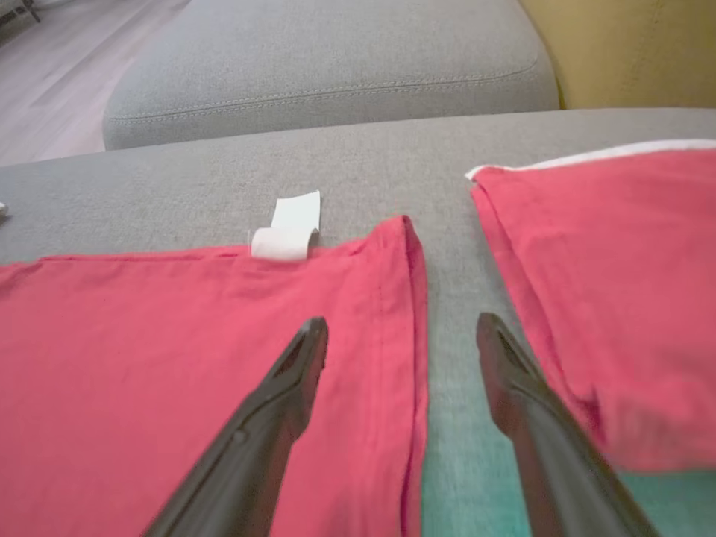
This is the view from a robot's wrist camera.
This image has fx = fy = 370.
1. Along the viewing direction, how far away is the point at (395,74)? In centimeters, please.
39.6
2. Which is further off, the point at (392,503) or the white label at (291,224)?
white label at (291,224)
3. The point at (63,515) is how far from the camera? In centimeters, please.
12.3
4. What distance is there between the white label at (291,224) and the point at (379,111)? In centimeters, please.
25.5
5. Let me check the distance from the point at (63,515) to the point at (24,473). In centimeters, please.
2.6
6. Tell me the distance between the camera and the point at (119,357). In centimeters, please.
16.0
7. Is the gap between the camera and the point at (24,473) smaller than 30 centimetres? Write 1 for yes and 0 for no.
1
